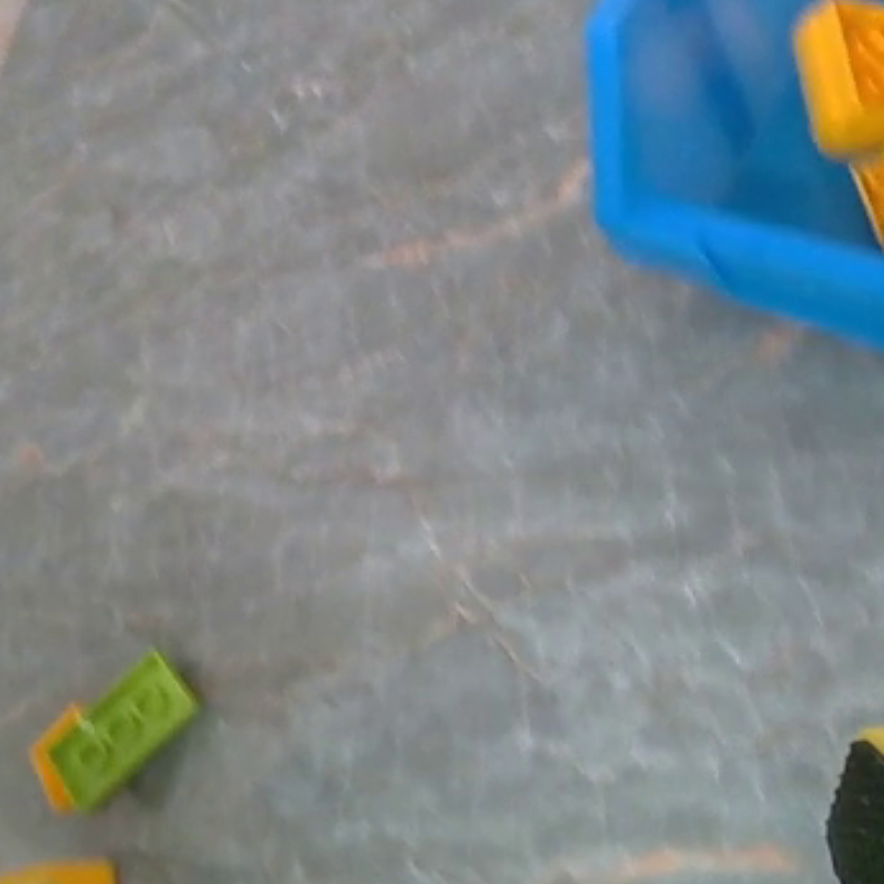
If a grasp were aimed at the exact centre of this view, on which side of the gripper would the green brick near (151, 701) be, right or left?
left

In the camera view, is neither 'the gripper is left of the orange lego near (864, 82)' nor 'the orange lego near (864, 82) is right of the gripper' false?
yes

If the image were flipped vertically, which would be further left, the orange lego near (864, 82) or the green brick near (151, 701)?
the green brick

